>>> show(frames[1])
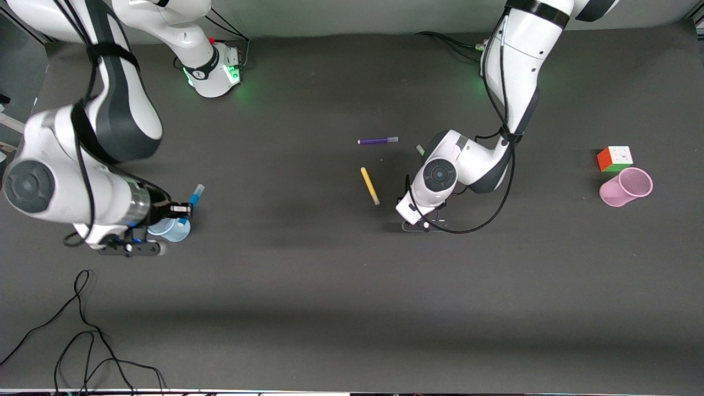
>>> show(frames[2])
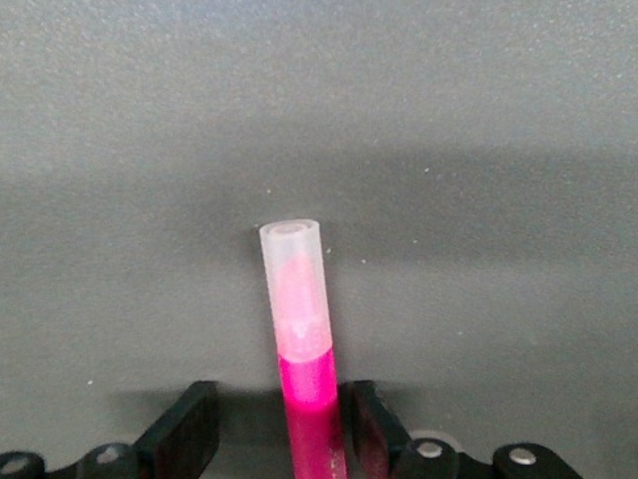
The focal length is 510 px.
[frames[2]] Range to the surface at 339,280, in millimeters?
about 145 mm
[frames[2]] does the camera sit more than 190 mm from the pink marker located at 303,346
no
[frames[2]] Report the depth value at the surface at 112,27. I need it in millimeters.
about 125 mm
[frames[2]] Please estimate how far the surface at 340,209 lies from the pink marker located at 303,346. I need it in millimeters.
about 39 mm
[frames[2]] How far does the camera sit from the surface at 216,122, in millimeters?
about 132 mm
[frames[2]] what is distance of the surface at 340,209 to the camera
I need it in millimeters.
about 139 mm
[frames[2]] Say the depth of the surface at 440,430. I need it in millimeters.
about 159 mm
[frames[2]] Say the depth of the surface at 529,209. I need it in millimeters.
about 139 mm
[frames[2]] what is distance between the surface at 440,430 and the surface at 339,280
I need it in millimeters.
about 59 mm
